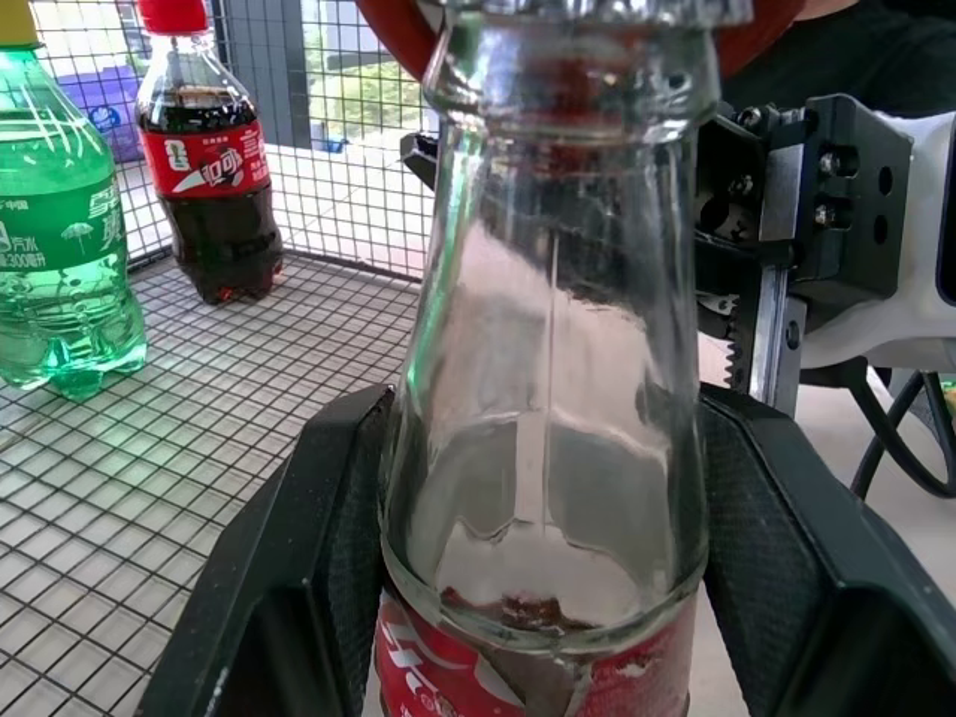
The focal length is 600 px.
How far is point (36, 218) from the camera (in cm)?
22.2
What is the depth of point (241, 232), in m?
0.319
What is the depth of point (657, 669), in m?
0.075
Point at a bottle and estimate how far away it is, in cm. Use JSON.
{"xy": [200, 130], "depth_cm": 28.7}
